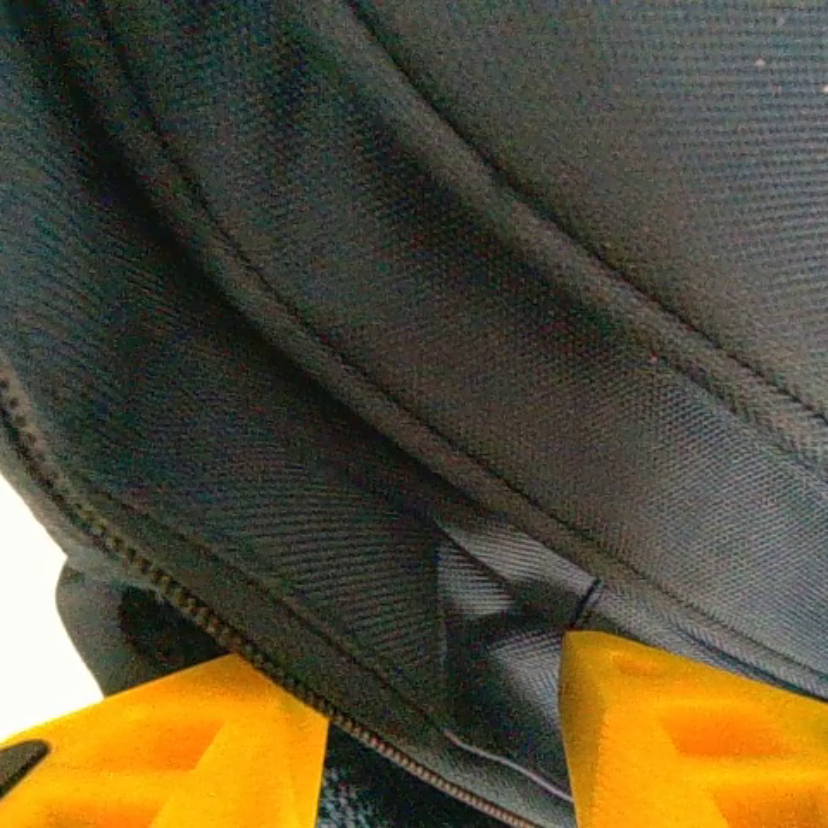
In the gripper's frame of reference, is the zip up or down from the jaws' axis, and how much, in inches?
Answer:
up 2.0
In the gripper's frame of reference, is the bag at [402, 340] up or down from the jaws' axis, and how much, in inches?
Answer:
up 1.9
How much left-right adjustment before the fingers are lined up with the bag, in inches?
Answer:
left 0.2
gripper has to go right for the zip?
Answer:
no
What's the camera's distance to the zip, in inches? Just the number.
Answer:
2.2
